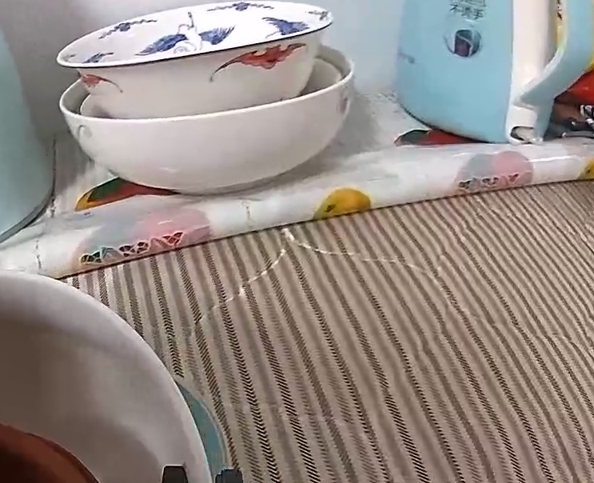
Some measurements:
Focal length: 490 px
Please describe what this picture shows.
The picture shows two stacked white bowls and a light blue kettle on a fruit-patterned covering, with a striped fabric surface in front and part of another white vessel at the lower left.
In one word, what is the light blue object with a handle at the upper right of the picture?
Kettle
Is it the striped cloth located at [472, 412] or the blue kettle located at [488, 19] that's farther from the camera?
the blue kettle
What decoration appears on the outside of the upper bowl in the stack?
The outside of the upper bowl bears a red, wing-like design.
